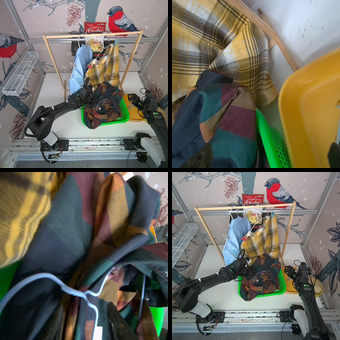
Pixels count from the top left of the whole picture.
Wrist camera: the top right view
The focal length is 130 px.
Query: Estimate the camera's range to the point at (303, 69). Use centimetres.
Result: Depth: 19.7cm.
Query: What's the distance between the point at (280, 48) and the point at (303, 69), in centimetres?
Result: ~11.4cm
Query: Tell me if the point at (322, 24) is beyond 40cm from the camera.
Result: no
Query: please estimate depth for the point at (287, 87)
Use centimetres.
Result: Roughly 21.6cm.
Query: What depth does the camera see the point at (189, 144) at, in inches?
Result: Its depth is about 8.4in.
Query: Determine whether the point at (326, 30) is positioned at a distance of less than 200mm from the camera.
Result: no
